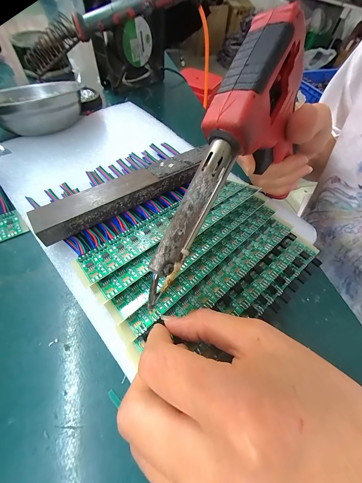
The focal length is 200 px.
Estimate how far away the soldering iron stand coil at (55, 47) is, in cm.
28.3
